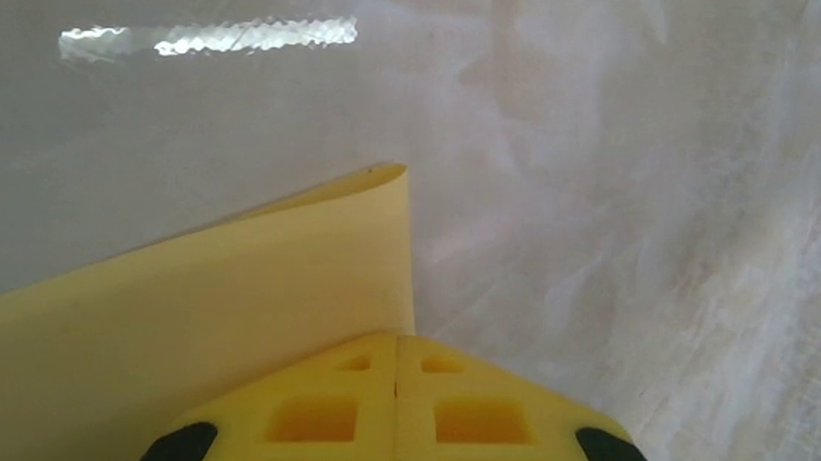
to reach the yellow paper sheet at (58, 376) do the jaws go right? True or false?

false

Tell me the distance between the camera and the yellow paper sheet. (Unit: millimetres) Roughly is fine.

63

